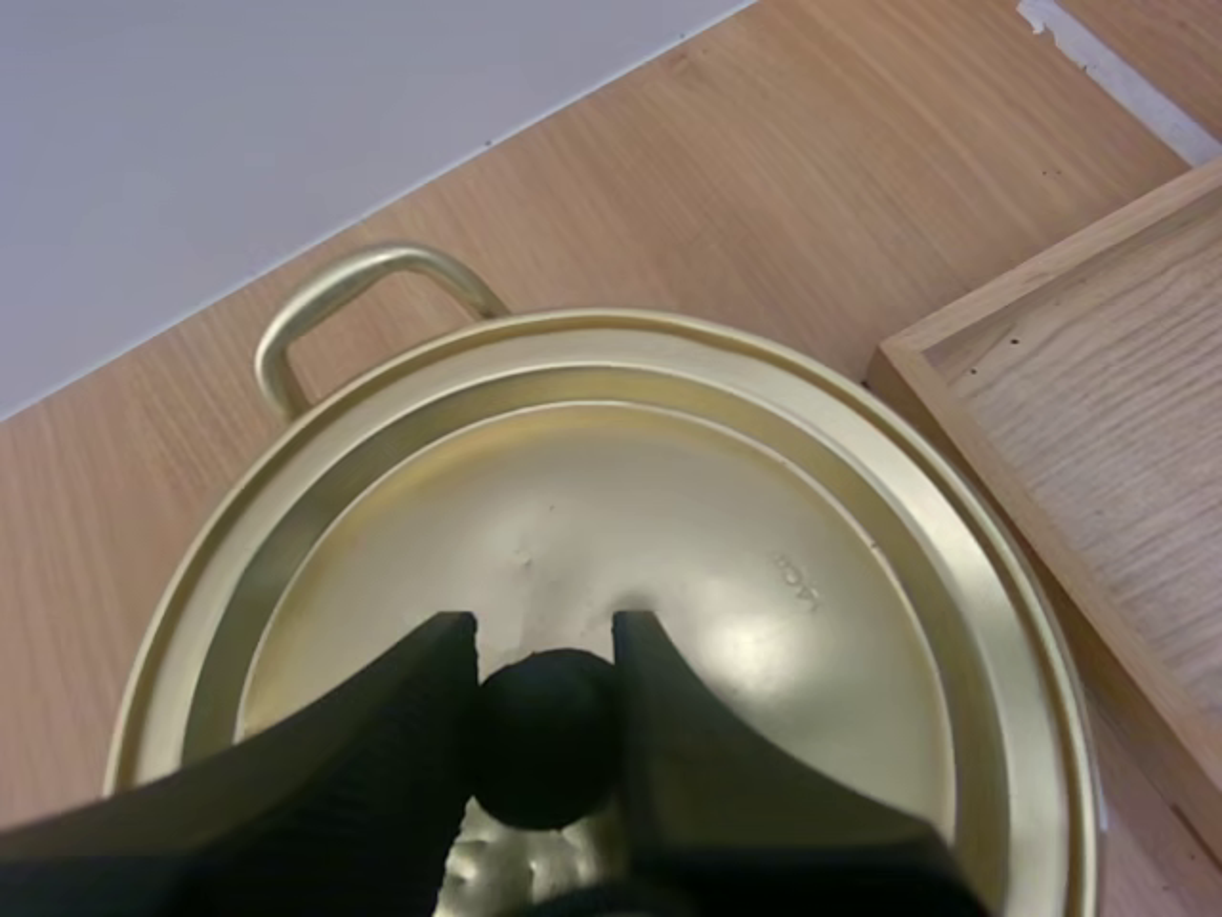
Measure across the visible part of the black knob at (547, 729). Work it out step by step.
Real size ~ 2.5 cm
Opposite edges: (547, 652), (547, 830)
Size in the image = 830 - 652 = 178 px
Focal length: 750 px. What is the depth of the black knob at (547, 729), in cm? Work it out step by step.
Depth = focal length * real size / size in the image = 750 * 2.5 / 178 = 10.5 cm
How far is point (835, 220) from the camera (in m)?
0.243
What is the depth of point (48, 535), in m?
0.250
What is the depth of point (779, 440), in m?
0.150
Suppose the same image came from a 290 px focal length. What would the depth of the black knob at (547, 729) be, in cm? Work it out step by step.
Depth = focal length * real size / size in the image = 290 * 2.5 / 178 = 4.1 cm
